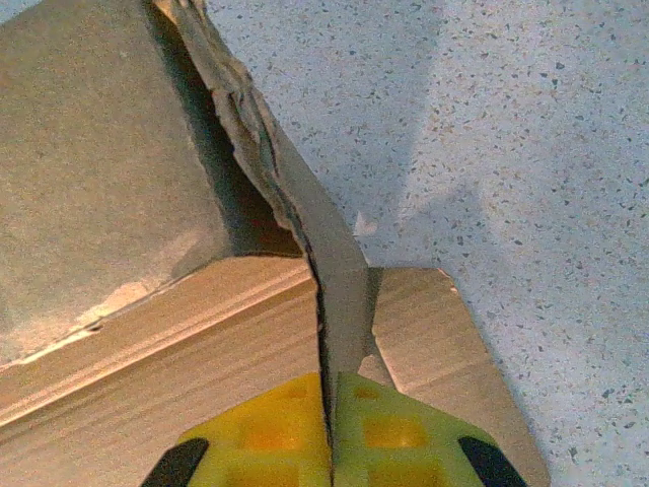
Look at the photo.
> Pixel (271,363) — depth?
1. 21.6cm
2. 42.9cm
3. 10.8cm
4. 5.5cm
1. 21.6cm
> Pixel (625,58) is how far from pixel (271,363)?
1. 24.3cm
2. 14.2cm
1. 24.3cm
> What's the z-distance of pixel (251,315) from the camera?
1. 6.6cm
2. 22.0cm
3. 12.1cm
2. 22.0cm
